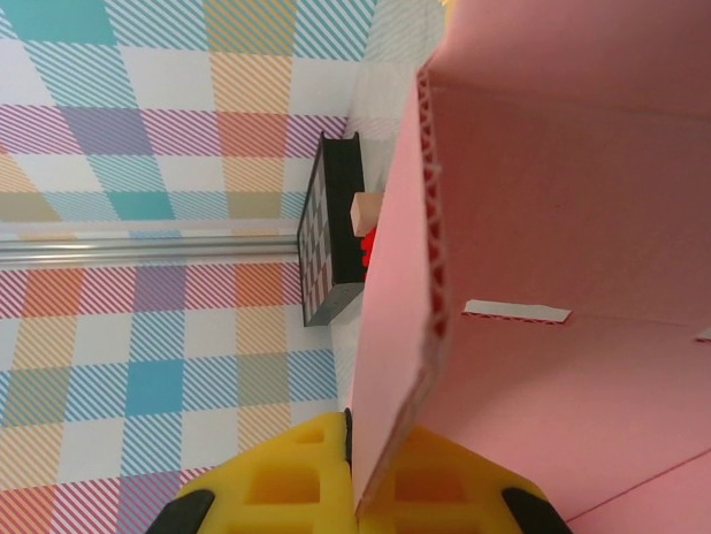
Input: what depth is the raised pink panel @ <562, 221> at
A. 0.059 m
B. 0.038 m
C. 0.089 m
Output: C
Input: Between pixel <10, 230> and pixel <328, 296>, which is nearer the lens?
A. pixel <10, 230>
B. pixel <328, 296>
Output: B
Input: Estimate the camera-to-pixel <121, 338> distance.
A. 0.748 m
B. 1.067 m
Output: A
